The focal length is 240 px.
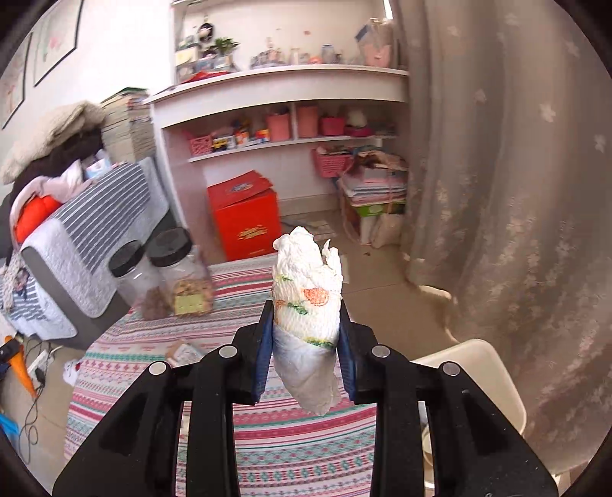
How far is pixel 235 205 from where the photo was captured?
0.835 metres

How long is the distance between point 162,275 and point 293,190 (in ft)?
3.258

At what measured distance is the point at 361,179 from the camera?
88.4 centimetres

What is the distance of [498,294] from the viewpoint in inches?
16.69

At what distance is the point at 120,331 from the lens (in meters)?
0.405

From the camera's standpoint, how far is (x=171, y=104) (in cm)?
56.7

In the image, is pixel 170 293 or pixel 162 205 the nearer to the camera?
pixel 170 293

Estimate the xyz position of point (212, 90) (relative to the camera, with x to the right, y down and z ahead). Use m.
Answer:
(-0.296, -0.500, 0.574)

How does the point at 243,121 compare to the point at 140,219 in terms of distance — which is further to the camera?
the point at 243,121

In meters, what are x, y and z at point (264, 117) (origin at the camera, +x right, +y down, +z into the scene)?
(-0.191, -0.603, 0.944)

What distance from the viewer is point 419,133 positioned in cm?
63.0

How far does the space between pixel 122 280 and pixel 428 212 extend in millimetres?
803

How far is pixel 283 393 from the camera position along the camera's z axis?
310 millimetres

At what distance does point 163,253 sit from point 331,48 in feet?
3.406

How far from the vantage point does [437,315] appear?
68.7 centimetres

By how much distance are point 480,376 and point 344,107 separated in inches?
43.28

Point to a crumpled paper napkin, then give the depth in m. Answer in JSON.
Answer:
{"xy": [308, 306], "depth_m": 0.104}

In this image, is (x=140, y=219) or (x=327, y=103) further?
(x=327, y=103)
